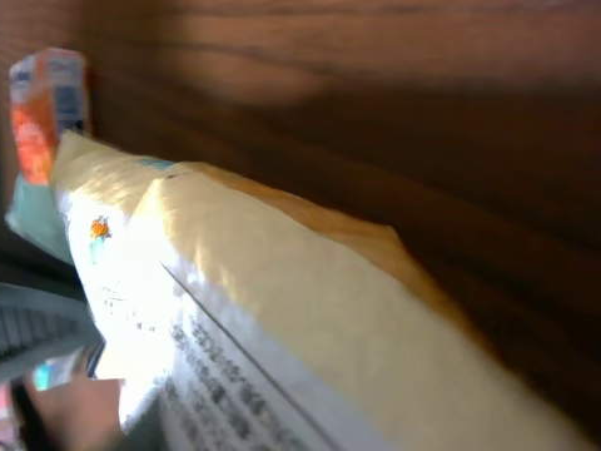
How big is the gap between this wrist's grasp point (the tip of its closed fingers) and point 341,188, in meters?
0.052

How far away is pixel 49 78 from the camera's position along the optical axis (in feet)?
0.661

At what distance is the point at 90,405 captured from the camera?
1.044ft

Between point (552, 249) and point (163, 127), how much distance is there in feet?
0.485

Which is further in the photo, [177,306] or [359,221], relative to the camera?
[359,221]

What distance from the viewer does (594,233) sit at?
0.077m

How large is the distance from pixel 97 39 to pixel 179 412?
212mm

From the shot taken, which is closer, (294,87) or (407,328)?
(407,328)

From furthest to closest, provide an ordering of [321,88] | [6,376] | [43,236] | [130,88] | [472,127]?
[43,236]
[130,88]
[6,376]
[321,88]
[472,127]

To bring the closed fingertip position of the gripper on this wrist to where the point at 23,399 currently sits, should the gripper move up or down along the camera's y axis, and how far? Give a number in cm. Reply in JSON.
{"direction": "down", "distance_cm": 20.9}

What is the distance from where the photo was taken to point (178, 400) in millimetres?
64

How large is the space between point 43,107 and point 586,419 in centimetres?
24.9

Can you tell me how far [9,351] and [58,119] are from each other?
0.401 ft

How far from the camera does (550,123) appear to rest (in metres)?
0.079

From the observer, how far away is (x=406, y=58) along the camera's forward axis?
0.310 ft

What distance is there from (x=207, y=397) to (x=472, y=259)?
2.46 inches

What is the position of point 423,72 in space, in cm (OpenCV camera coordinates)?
(2.7, -3.4, 9.2)

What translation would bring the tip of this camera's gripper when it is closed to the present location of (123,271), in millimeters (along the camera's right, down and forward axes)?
(-35, -23, 4)

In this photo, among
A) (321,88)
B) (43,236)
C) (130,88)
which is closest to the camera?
(321,88)

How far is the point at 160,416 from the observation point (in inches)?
2.30

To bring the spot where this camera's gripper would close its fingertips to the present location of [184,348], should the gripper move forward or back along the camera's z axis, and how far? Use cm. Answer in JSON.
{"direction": "back", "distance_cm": 2.1}

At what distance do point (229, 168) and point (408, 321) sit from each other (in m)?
0.098

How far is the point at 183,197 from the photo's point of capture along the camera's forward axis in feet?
0.297

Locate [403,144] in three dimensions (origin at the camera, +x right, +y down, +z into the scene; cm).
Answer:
(2.4, -1.9, 9.9)

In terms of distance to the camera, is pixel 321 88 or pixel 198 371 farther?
pixel 321 88

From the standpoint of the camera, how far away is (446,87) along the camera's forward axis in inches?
3.53

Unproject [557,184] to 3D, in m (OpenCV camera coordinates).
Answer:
(0.047, -0.008, 0.079)
